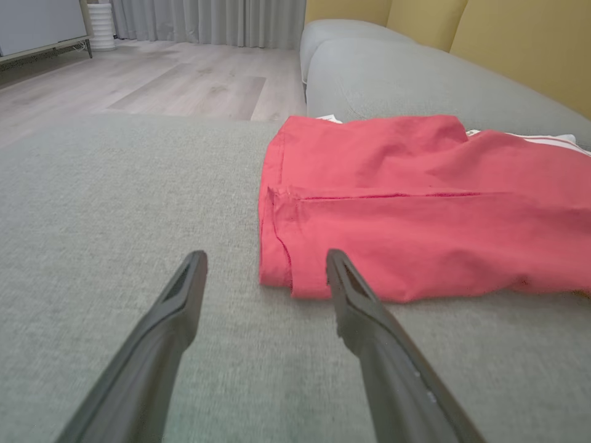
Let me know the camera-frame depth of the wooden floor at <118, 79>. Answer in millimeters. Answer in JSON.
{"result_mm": 1835}
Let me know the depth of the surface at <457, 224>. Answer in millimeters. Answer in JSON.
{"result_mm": 200}
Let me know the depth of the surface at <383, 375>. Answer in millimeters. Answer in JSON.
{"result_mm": 69}
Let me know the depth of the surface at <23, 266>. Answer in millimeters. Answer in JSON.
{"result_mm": 156}
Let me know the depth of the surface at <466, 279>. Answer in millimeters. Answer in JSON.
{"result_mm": 163}
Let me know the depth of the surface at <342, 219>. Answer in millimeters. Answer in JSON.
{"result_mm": 202}
